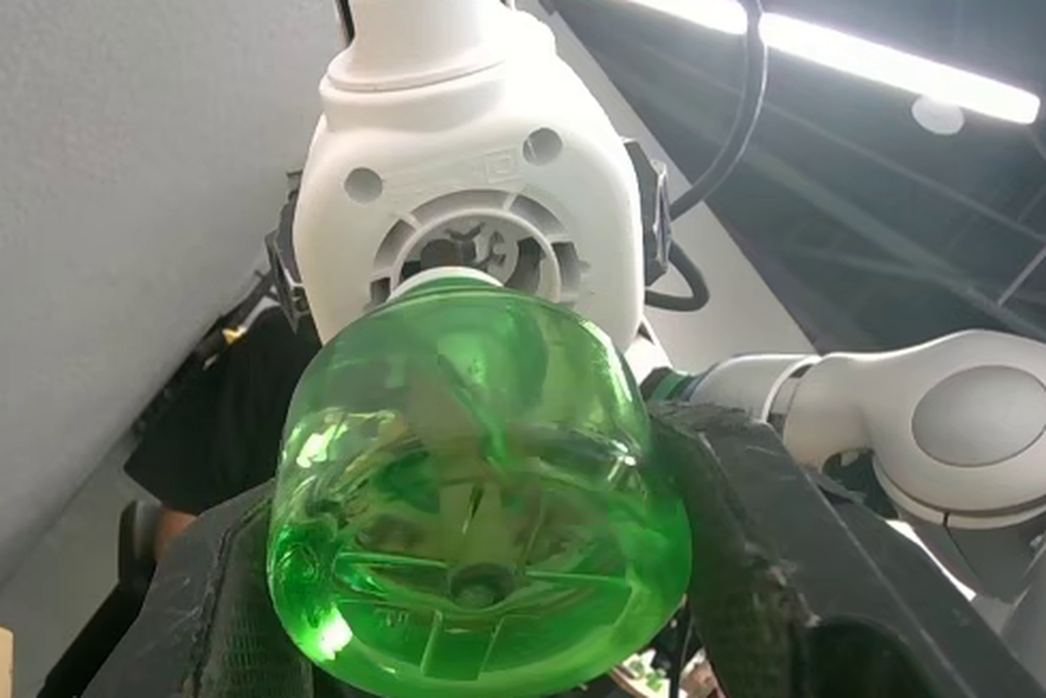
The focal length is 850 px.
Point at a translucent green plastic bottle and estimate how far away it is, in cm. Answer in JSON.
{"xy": [481, 528], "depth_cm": 8.7}
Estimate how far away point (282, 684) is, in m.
0.087
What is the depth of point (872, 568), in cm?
6.6
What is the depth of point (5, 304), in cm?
71.8
